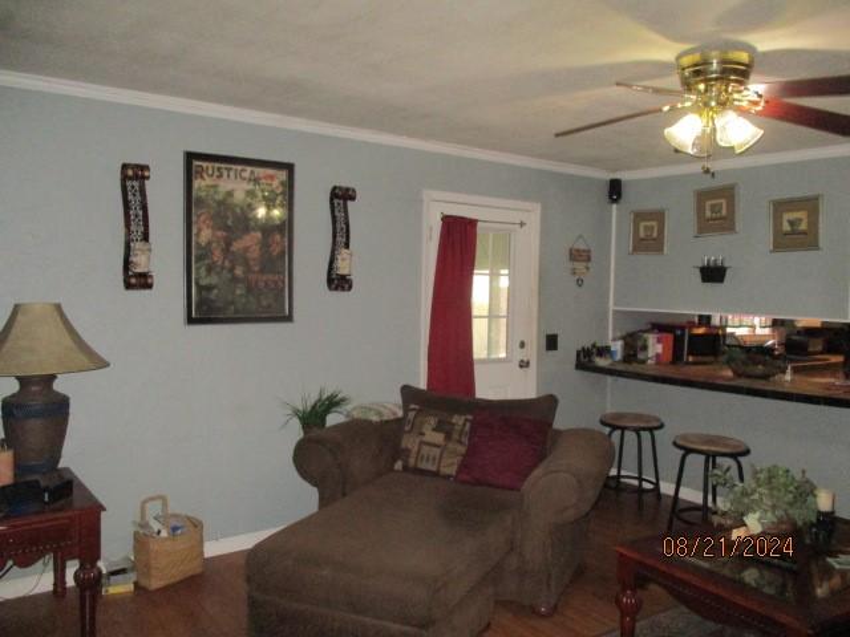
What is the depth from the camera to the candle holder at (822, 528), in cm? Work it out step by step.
Edge pixels: (831, 511), (821, 550)
True span parallel to the image plane ~ 15.3 cm
Span in the image = sqrt((831 - 821)**2 + (550 - 511)**2) = 40 px
Focal length ~ 680 px
Depth = focal length * true span / span in the image = 680 * 15.3 / 40 = 260.1 cm
